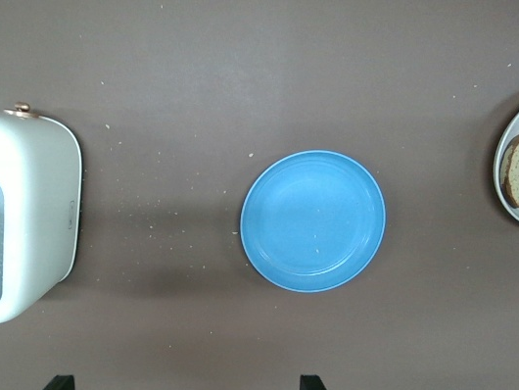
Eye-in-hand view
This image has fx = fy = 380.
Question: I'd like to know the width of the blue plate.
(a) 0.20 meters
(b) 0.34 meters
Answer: (a)

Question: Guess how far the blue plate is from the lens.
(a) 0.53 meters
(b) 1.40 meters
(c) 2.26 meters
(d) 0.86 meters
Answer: (a)

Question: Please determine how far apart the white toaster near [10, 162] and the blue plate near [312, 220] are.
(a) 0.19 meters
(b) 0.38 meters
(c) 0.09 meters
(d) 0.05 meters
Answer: (b)

